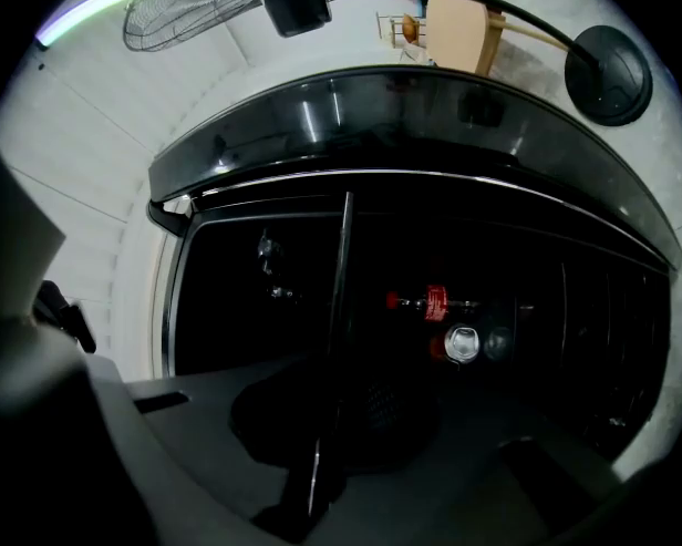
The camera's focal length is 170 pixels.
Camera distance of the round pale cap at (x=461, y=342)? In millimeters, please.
It's roughly 211 mm from the lens.
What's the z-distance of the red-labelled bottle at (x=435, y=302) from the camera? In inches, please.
The camera is 8.9 in from the red-labelled bottle at (x=435, y=302).
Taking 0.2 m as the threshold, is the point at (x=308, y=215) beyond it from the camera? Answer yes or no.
No.
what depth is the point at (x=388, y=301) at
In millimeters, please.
Depth: 262 mm.
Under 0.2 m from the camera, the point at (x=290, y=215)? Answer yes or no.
Yes.
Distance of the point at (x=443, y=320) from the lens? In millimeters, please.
244 mm or so.
